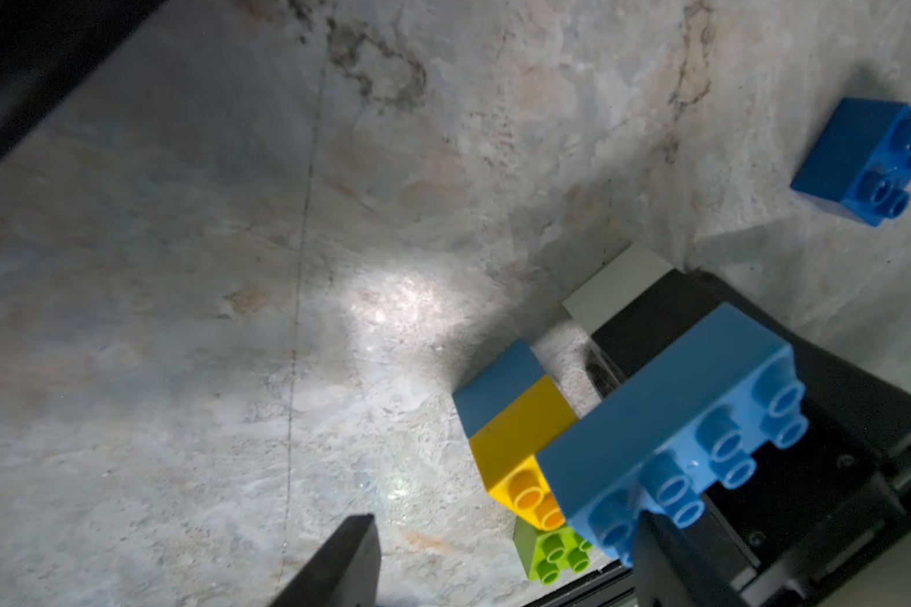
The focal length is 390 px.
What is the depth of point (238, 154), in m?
0.084
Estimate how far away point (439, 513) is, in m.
0.163
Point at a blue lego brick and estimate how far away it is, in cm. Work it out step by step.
Position in the image: (876, 145)
Endpoints: (823, 130), (908, 183)
Span in pixels = sqrt((908 - 823)^2 + (183 - 130)^2) = 100 px
True span: about 3.5 cm
Depth = focal length * true span / span in pixels = 390 * 3.5 / 100 = 13.7 cm
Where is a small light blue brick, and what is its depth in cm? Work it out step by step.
Position in the image: (516, 370)
Endpoints: (460, 417), (534, 355)
Span in pixels = sqrt((534 - 460)^2 + (417 - 355)^2) = 97 px
True span: about 3.1 cm
Depth = focal length * true span / span in pixels = 390 * 3.1 / 97 = 12.5 cm
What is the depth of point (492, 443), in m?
0.115
